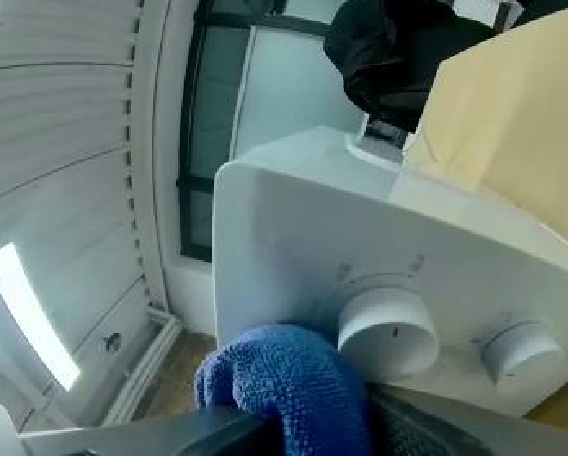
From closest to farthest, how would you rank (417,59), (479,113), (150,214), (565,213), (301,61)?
(565,213), (479,113), (417,59), (301,61), (150,214)

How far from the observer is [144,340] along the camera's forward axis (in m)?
3.121

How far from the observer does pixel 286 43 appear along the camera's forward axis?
210.6 cm

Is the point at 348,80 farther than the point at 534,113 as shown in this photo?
Yes

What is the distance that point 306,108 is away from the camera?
7.614 feet

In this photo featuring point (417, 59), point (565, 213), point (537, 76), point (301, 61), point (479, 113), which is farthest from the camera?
point (301, 61)

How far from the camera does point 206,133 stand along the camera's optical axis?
8.848 feet

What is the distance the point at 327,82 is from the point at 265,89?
0.591m

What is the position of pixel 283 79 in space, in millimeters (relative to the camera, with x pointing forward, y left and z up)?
(2253, 49, 1412)

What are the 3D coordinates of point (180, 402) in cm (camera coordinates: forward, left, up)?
(250.4, 133.8, -201.3)

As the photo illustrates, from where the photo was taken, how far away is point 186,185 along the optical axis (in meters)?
2.847

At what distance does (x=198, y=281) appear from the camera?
9.896 ft

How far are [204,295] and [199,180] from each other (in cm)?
138.9

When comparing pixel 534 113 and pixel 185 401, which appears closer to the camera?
pixel 534 113

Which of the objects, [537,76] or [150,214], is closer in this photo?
[537,76]

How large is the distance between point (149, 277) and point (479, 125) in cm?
346.3

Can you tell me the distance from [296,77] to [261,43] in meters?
0.473

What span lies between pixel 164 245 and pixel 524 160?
3189 millimetres

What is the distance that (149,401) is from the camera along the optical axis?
2.452 m

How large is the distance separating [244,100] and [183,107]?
0.659m

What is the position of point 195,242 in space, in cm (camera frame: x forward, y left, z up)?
(330.7, 118.5, -17.7)

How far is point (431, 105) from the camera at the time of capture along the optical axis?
1.915 feet

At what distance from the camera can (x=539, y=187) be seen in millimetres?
184
